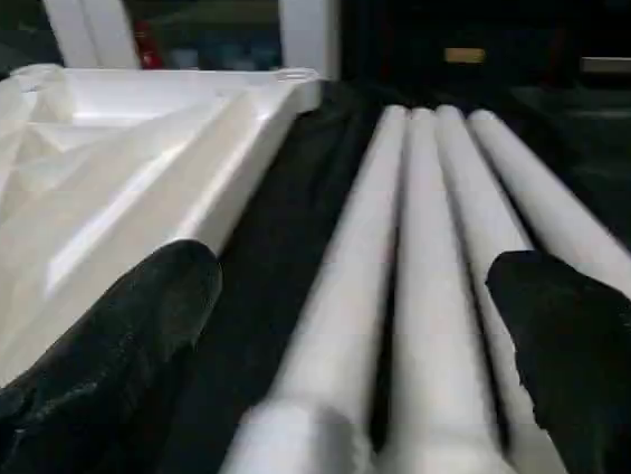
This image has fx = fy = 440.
**Question:** Estimate the distance from the camera to the spot at (211, 343). Report lengths in cm.
**Answer:** roughly 25.4 centimeters

**Question:** The spot at (134, 387): more than 10 centimeters from the lens or not? Yes or no?
**Answer:** no

**Question:** At what distance from the camera does the spot at (481, 423) appear in cm?
**Answer:** roughly 14.9 centimeters

**Question:** Which one is more in the foreground, the spot at (141, 407) or the spot at (615, 225)?
**Answer:** the spot at (141, 407)

**Question:** Could you estimate how far the spot at (139, 414) is from the camera in cm?
**Answer:** roughly 6.8 centimeters

